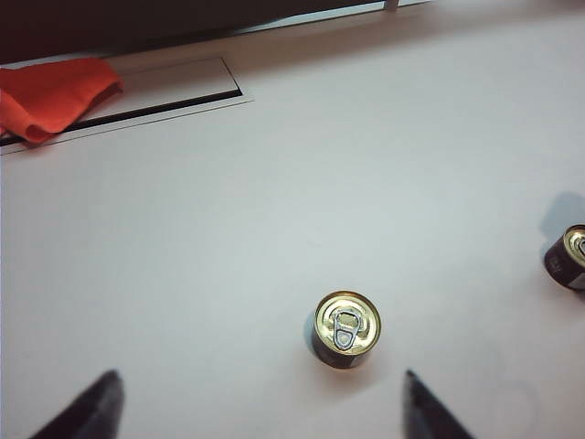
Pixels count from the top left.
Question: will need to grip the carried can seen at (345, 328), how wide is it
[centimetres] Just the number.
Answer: 5.2

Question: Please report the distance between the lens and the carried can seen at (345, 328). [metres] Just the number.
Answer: 0.331

